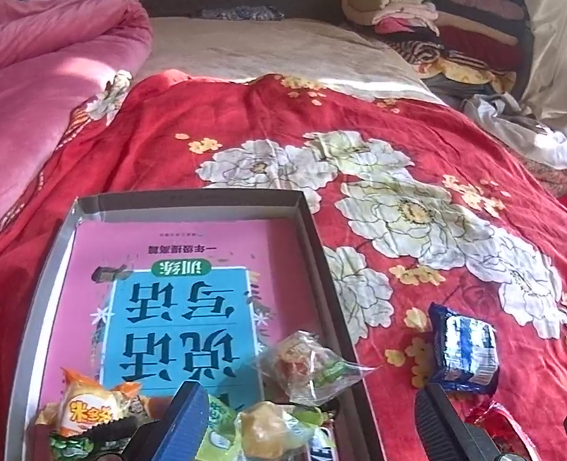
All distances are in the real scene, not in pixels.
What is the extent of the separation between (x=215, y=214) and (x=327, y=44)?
3.475 ft

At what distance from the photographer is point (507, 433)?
0.20 meters

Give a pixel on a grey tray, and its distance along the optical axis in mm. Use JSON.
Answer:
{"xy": [283, 280], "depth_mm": 306}

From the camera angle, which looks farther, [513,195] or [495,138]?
[495,138]

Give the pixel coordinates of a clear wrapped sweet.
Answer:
(303, 366)

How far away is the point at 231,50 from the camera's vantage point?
0.99 m

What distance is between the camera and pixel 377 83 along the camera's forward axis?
2.826 feet

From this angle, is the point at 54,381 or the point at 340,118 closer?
the point at 54,381

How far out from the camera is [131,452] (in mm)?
74

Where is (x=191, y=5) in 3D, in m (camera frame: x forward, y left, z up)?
(1.639, 0.489, 1.186)

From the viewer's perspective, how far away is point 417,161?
501mm

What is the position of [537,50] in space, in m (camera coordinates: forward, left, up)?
(1.355, -1.191, 0.953)

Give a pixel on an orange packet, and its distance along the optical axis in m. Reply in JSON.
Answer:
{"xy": [89, 410], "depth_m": 0.165}

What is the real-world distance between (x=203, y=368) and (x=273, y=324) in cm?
6.3

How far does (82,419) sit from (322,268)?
0.672 ft

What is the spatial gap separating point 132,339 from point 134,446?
0.19 meters

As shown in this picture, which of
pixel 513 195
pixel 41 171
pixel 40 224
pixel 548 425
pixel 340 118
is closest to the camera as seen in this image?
pixel 548 425

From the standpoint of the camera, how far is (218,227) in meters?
0.34

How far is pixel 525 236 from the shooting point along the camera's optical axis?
393 mm

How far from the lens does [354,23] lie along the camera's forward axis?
1659mm
